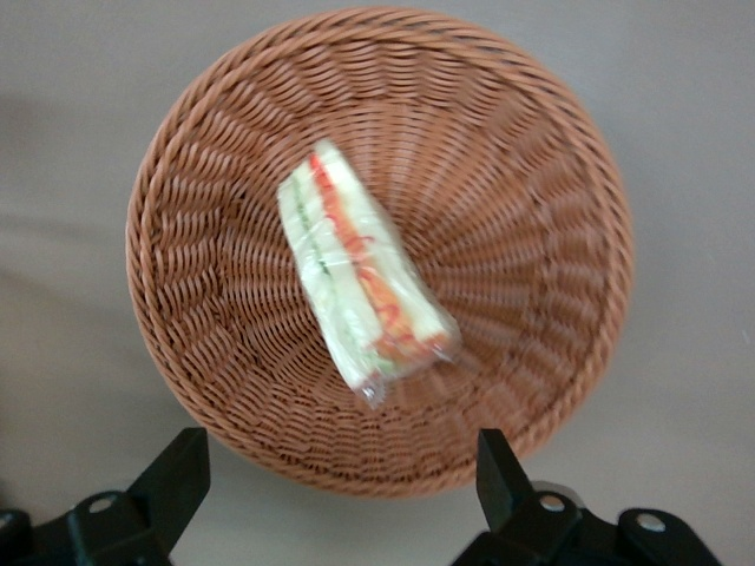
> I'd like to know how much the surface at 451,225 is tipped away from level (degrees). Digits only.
5
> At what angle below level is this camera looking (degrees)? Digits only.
72
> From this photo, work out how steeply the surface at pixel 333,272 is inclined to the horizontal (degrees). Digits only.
51
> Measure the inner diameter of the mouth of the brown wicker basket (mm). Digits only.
272
